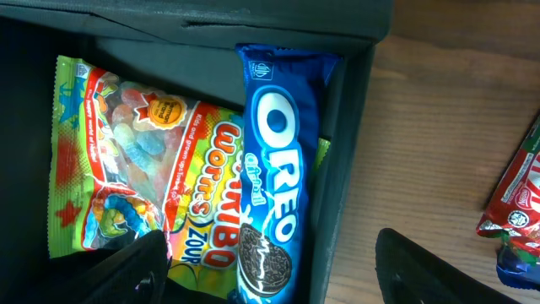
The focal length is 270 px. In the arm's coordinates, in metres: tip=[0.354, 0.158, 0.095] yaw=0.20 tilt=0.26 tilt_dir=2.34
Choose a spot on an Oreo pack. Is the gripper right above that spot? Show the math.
Oreo pack: at (288, 73)
Spot straight below the gripper: (283, 189)
Offset right in the image ≈ 0.001 m
Offset up in the image ≈ 0.064 m
Image right, in the arm's axes = (cos(yaw), sin(yaw)) = (cos(0.20), sin(0.20)) = (0.980, 0.199)
Image up, in the arm's axes = (-sin(yaw), cos(yaw)) = (-0.199, 0.980)
Move = offset right × image right + offset up × image up = 0.001 × (0.980, 0.199) + 0.064 × (-0.199, 0.980) = (-0.012, 0.063) m
New position = tip + move = (0.354, 0.158) + (-0.012, 0.063) = (0.342, 0.221) m
Length of the move = √((-0.012)² + 0.063²) = 0.064 m
Lined up (within 0.02 m)? 0.064 ≥ 0.02, so no
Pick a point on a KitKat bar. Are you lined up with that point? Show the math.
KitKat bar: at (510, 218)
Spot straight below the gripper: (283, 189)
Offset right in the image ≈ 0.132 m
Offset up in the image ≈ -0.017 m
Image right, in the arm's axes = (cos(yaw), sin(yaw)) = (cos(0.20), sin(0.20)) = (0.980, 0.199)
Image up, in the arm's axes = (-sin(yaw), cos(yaw)) = (-0.199, 0.980)
Move = offset right × image right + offset up × image up = 0.132 × (0.980, 0.199) + (-0.017) × (-0.199, 0.980) = (0.133, 0.010) m
New position = tip + move = (0.354, 0.158) + (0.133, 0.010) = (0.487, 0.168) m
Length of the move = √(0.133² + 0.010²) = 0.133 m
Lined up (within 0.02 m)? 0.133 ≥ 0.02, so no
